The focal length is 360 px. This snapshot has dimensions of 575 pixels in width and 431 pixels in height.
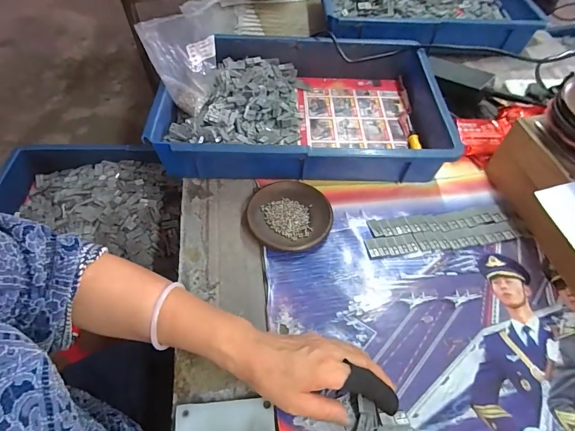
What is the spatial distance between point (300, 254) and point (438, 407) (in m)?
0.22

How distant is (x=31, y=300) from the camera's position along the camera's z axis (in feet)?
0.97

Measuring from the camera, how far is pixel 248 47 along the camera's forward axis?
63.5 centimetres

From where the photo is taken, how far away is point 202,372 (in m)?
0.38

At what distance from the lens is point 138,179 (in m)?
0.68

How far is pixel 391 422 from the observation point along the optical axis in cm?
34.9

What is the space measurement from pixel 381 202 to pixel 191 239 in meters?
0.27

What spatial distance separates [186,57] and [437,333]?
510mm

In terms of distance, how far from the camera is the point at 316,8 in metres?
0.86

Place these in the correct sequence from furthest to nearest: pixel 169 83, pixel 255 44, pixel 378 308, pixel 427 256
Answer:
pixel 255 44 → pixel 169 83 → pixel 427 256 → pixel 378 308

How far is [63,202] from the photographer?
2.174ft

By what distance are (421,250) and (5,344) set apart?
0.43 metres

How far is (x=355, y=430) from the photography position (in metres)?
0.34

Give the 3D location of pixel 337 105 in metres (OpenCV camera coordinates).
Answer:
(0.090, -0.199, 0.644)

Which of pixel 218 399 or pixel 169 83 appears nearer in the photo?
pixel 218 399

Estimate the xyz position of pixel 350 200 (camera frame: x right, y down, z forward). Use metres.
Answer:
(0.092, -0.022, 0.519)

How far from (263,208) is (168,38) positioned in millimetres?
278

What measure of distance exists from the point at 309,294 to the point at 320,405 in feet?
0.43

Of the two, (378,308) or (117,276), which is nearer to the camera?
(117,276)

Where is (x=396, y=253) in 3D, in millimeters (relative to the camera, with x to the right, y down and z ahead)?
(145, 50, 470)

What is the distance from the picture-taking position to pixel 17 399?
0.781 ft

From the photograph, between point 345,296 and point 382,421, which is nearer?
point 382,421

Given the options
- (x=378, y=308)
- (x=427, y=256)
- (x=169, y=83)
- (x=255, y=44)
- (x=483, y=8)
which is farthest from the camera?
(x=483, y=8)
